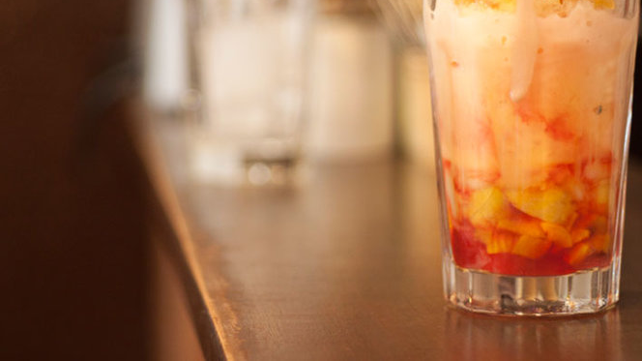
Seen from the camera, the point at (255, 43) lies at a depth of 0.973 m.
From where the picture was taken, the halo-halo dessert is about 0.633 m away.
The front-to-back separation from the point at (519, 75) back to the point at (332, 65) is 0.369 m.
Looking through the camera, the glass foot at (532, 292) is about 0.642 m away.
